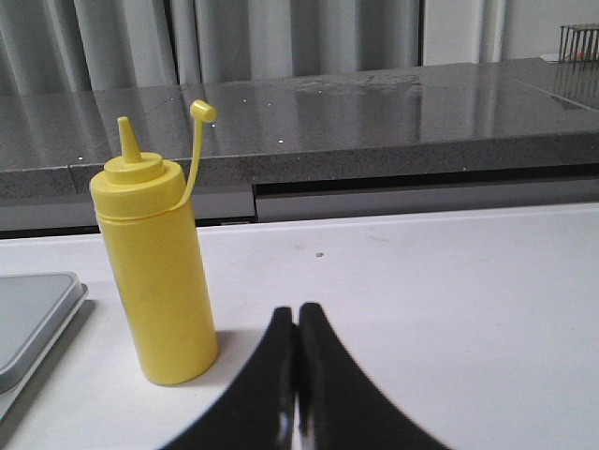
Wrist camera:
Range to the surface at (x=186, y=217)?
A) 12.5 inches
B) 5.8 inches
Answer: A)
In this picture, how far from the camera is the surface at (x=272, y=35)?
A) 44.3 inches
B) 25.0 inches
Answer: A)
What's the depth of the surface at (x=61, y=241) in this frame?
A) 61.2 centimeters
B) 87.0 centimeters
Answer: A)
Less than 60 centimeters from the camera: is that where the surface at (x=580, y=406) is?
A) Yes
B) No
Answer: A)
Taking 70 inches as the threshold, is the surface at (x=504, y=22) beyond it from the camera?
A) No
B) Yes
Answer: A)
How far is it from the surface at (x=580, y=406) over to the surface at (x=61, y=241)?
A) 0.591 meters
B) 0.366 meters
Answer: A)
